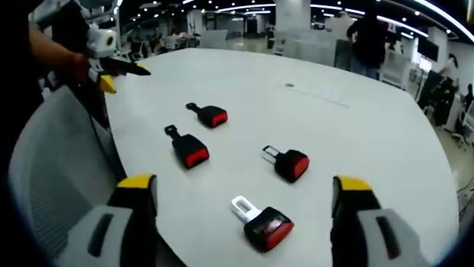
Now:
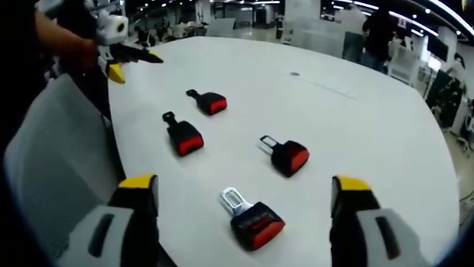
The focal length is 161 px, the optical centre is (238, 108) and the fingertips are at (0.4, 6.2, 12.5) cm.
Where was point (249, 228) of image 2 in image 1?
[263, 231]
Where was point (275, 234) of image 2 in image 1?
[286, 234]
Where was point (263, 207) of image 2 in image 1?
[273, 211]
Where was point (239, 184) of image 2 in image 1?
[247, 192]
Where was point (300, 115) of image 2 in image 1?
[297, 125]
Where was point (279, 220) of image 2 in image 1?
[289, 221]
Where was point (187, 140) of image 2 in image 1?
[193, 153]
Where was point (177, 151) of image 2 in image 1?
[184, 164]
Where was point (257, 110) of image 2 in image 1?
[256, 122]
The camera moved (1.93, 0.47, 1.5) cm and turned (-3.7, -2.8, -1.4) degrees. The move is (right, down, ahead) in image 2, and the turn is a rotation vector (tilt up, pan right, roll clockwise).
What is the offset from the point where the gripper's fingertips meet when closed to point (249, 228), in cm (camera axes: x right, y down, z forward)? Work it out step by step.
Same point in image 1: (263, 231)
Lens distortion: too large to triangulate
Estimated depth: about 13.0 cm
Right of the camera: about 1.2 cm
Down from the camera: about 12.2 cm
From the fingertips = (right, down, depth) - fingertips = (1.2, 12.2, 13.0) - (0.4, 6.2, 12.5) = (0.8, 6.0, 0.5) cm
If I closed now, would that point be between the fingertips? no
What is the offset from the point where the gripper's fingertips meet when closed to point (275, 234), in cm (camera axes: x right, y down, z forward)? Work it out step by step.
Same point in image 1: (286, 234)
Lens distortion: too large to triangulate
Estimated depth: about 13.2 cm
Right of the camera: about 4.1 cm
Down from the camera: about 13.8 cm
From the fingertips = (right, down, depth) - fingertips = (4.1, 13.8, 13.2) - (0.4, 6.2, 12.5) = (3.7, 7.6, 0.7) cm
If I closed now, would that point be between the fingertips? no
